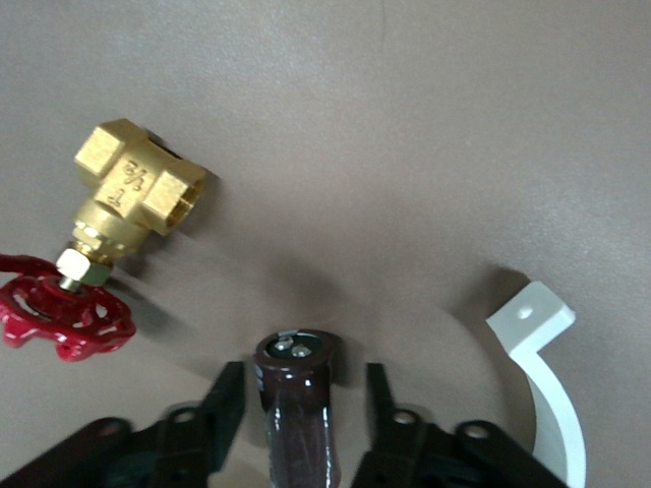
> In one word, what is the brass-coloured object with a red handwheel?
Valve
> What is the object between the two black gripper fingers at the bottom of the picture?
A capacitor
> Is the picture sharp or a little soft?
A little soft
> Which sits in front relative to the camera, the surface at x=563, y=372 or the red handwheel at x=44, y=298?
The red handwheel at x=44, y=298, I think.
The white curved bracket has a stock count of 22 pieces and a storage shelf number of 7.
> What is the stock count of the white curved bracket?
22 pieces
